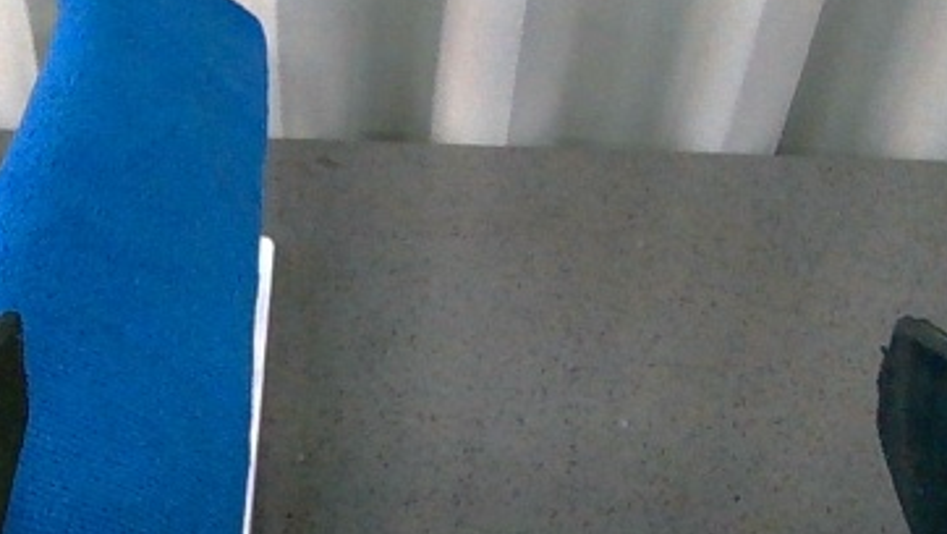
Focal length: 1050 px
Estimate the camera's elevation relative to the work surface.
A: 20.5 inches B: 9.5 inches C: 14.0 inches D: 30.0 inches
C
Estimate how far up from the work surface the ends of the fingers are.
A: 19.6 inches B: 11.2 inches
B
